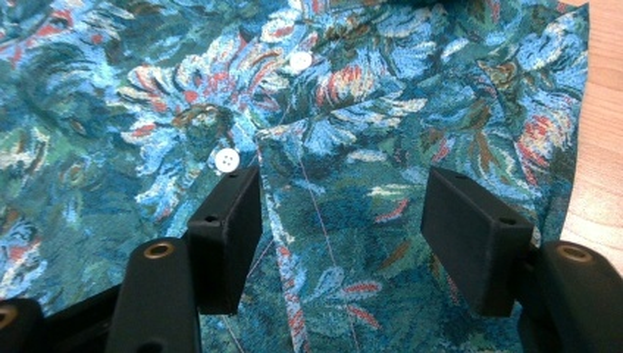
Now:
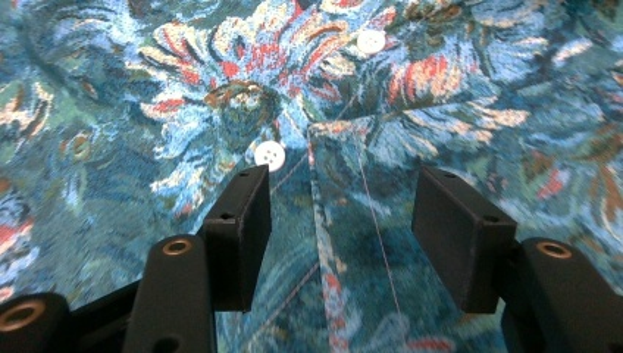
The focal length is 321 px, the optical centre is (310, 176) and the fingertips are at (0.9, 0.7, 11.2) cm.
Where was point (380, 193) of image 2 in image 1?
[315, 177]
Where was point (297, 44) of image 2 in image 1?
[243, 70]
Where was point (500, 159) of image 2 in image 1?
[404, 137]
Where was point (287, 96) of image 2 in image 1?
[238, 111]
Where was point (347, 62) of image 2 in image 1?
[282, 79]
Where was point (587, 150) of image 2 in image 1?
[467, 122]
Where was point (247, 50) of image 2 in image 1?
[203, 80]
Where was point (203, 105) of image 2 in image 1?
[171, 127]
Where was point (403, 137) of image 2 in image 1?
[330, 131]
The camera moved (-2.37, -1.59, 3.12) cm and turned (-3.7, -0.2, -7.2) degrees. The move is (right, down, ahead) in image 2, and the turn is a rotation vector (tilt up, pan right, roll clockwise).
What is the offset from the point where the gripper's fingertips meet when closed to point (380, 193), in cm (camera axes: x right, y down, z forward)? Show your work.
In image 1: (315, 177)
Lens distortion: small
Without the rotation = (315, 177) rotated by (3.7, 0.2, 7.2) degrees = (317, 157)
Shift in x = 317 - 380 = -63 px
Pixels from centre = 317 - 310 = 7 px
Depth = (focal length * move right - pixels from centre * move ahead) / shift = (321 * (-2.37) - 7 * 3.12) / (-63) = (-760.77 - 21.84) / (-63) = -782.61 / (-63) = 12.4 cm
Right of the camera = (x - centre x) * depth / focal length = (380 - 310) * 12.4 / 321 = 2.7 cm
Down from the camera = (y - centre y) * depth / focal length = (193 - 176) * 12.4 / 321 = 0.7 cm
From the fingertips = (right, down, depth) - fingertips = (2.7, 0.7, 12.4) - (0.9, 0.7, 11.2) = (1.8, 0.0, 1.2) cm
Between the fingers? maybe
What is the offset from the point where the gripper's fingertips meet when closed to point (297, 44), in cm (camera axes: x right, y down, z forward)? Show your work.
In image 1: (243, 70)
Lens distortion: small
Without the rotation = (243, 70) rotated by (3.7, 0.2, 7.2) degrees = (258, 39)
Shift in x = 258 - 297 = -39 px
Pixels from centre = 258 - 310 = -52 px
Depth = (focal length * move right - pixels from centre * move ahead) / shift = (321 * (-2.37) - (-52) * 3.12) / (-39) = (-760.77 - (-162.24)) / (-39) = -598.53 / (-39) = 15.3 cm
Right of the camera = (x - centre x) * depth / focal length = (297 - 310) * 15.3 / 321 = -0.6 cm
Down from the camera = (y - centre y) * depth / focal length = (44 - 176) * 15.3 / 321 = -6.3 cm
From the fingertips = (right, down, depth) - fingertips = (-0.6, -6.3, 15.3) - (0.9, 0.7, 11.2) = (-1.5, -7.0, 4.1) cm
Between the fingers? no
